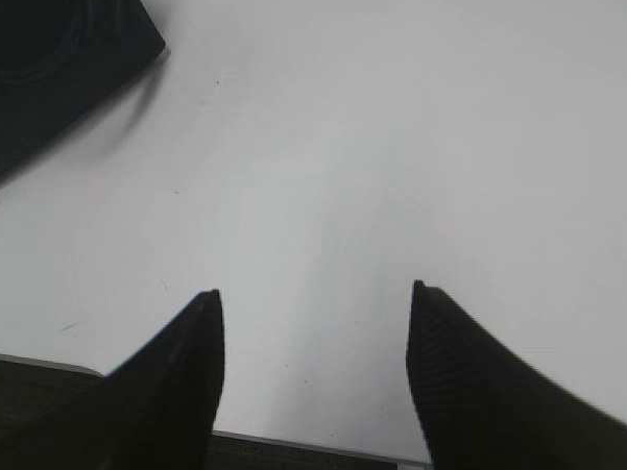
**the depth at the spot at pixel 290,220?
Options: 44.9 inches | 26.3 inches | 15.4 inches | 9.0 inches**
15.4 inches

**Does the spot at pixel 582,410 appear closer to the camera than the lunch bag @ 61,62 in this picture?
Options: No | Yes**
Yes

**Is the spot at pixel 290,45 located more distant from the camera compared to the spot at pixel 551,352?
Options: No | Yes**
Yes

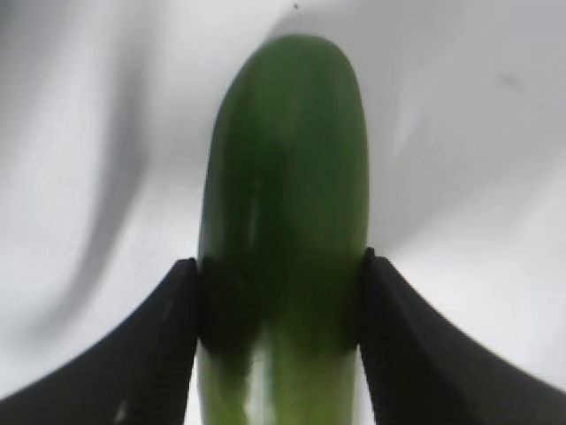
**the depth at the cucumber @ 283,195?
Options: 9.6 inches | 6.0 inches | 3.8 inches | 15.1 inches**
3.8 inches

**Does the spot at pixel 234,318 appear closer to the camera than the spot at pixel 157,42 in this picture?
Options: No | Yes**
Yes

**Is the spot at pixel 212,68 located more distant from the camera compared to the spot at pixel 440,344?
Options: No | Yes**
Yes

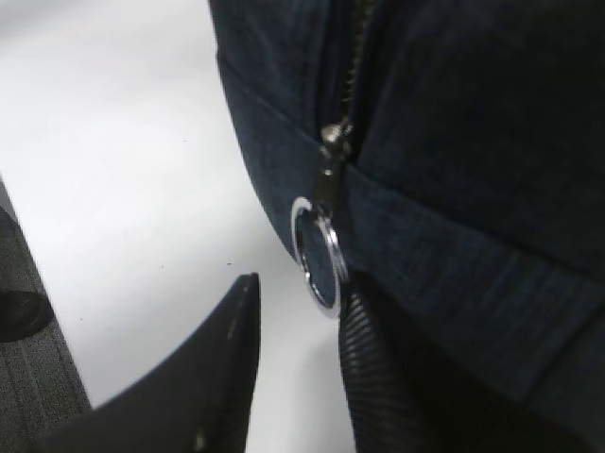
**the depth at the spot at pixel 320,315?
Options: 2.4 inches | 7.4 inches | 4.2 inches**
7.4 inches

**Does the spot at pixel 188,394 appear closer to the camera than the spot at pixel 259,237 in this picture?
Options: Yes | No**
Yes

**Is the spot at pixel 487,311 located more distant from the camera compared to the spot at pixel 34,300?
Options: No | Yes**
No

